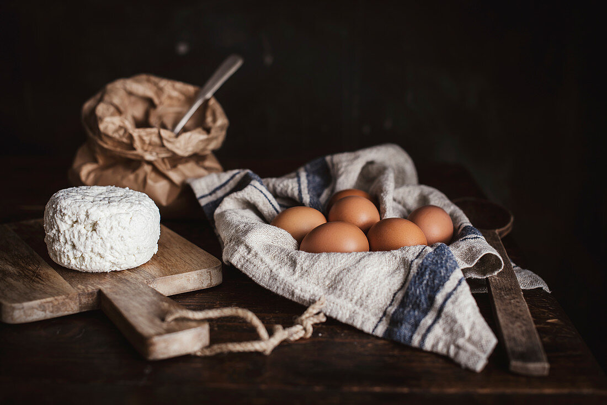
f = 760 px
Q1. What is the maximum extent of the brown egg at x=335, y=239? A rough figure will do. Write numbers in words.
A1. fifty-seven millimetres

Q2. Give your best guess for how wide the brown paper bag at x=149, y=141 is. A rough figure will do. Write numbers in words.
A2. one hundred forty-nine millimetres

Q3. Does the round white cheese at x=101, y=228 have a width larger than 80 millimetres?
A3. yep

Q4. As seen in the photo, which lies farther from the camera: the brown paper bag at x=149, y=141 or the brown egg at x=335, y=239?
A4. the brown paper bag

